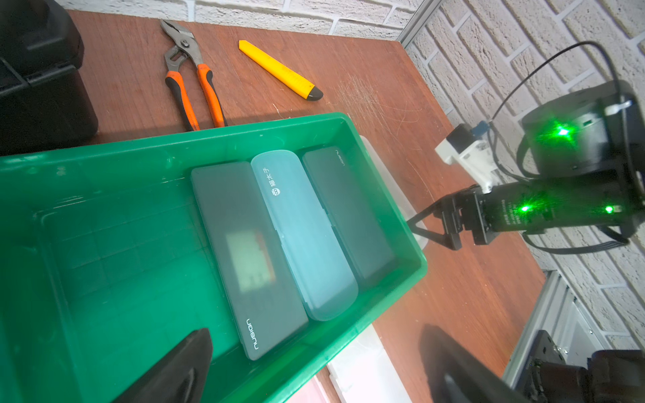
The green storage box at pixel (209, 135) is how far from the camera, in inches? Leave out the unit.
9.2

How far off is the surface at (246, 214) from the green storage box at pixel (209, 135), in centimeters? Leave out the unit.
8.8

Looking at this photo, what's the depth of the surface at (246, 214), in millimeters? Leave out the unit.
262

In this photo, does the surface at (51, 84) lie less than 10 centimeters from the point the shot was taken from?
No.

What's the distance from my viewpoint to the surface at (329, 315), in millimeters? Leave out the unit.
265

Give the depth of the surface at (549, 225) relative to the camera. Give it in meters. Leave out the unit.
0.249

